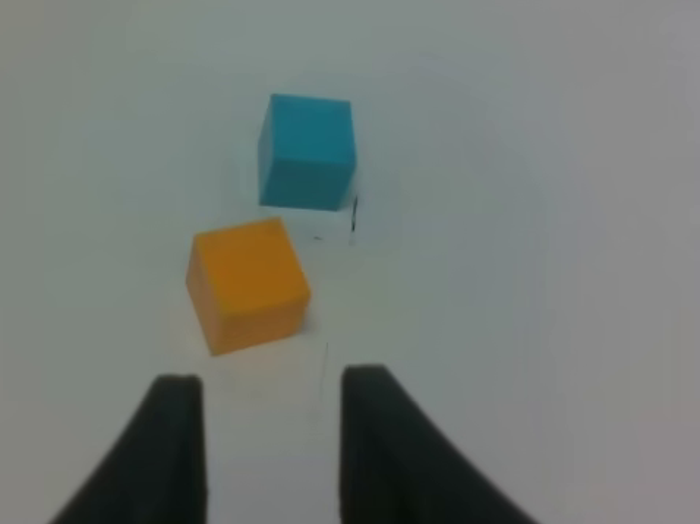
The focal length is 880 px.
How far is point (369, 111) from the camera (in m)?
0.493
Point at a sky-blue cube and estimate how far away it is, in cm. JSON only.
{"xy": [308, 150], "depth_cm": 41.5}
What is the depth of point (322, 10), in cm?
54.3
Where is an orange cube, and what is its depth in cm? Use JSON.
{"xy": [249, 283], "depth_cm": 36.8}
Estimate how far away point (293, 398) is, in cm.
38.0
